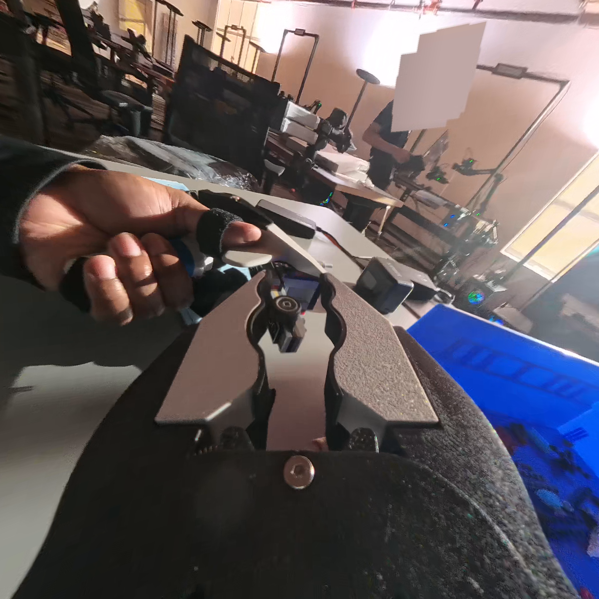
What's the distance to the blue bin @ (505,369) from the camera position? Measure in millimetres. Tell me briefly.
276 mm or so.
The truck model @ (289,311) is it farther from camera than the grey table @ (329,250)?
nope
Work out how far the surface at (232,206) is from the camera's viewpoint. Measure in millimetres. Answer in a sentence.
I'd estimate 201 mm.
Is the surface at (31,556) more distant from the camera than 200 mm?
nope
The surface at (133,447) or the surface at (2,119), which one's closer? Tell me briefly.
The surface at (133,447), it seems.
Find which of the surface at (173,7) and the surface at (92,114) lies farther from the camera. Tell me briefly.
The surface at (173,7), I'd say.
What is the true 3D distance from the grey table @ (329,250) to the truck model @ (289,311)? Measure in millimetres. Tell me briefly.
Straight line: 385 mm.
